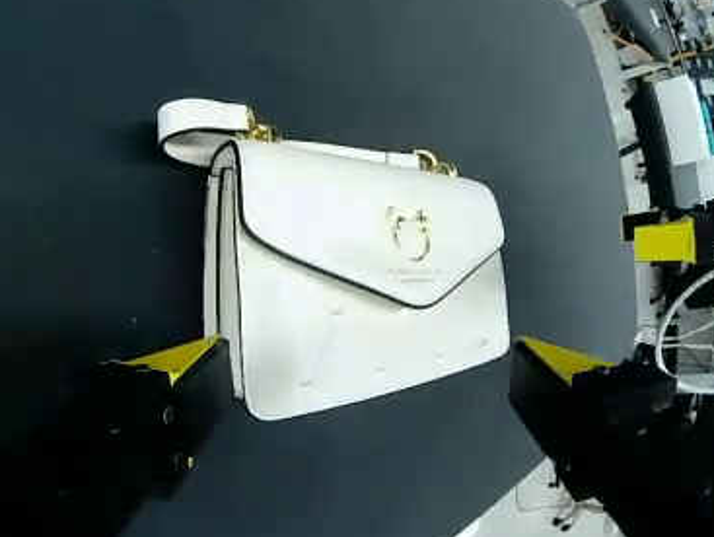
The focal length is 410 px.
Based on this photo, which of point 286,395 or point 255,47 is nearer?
point 286,395

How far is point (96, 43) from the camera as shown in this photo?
0.570 ft

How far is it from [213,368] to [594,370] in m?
0.093

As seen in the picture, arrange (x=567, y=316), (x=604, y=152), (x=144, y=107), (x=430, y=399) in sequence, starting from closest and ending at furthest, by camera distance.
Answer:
(x=144, y=107)
(x=430, y=399)
(x=567, y=316)
(x=604, y=152)

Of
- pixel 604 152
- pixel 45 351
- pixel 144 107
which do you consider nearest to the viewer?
pixel 45 351

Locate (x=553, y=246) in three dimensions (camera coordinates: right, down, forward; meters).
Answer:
(0.236, -0.021, 0.457)

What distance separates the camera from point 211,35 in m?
0.217

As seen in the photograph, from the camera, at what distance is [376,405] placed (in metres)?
0.287

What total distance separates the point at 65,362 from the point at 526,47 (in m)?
0.589

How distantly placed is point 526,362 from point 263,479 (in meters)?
0.201

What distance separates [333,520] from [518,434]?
237mm

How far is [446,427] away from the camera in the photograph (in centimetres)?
33.2

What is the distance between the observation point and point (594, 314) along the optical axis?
0.540 metres

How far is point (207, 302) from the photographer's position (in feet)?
0.694

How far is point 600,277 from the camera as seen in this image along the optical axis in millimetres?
559

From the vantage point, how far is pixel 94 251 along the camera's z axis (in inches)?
7.12

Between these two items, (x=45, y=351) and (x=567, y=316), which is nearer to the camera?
(x=45, y=351)

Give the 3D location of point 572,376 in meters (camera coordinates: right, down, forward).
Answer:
(0.047, 0.026, 0.081)

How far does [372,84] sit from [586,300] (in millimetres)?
430

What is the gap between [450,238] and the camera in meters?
0.251

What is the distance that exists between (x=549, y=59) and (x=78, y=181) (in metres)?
0.607

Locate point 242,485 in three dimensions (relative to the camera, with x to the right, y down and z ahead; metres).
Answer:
(-0.070, 0.137, 0.223)

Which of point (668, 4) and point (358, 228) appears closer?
point (358, 228)
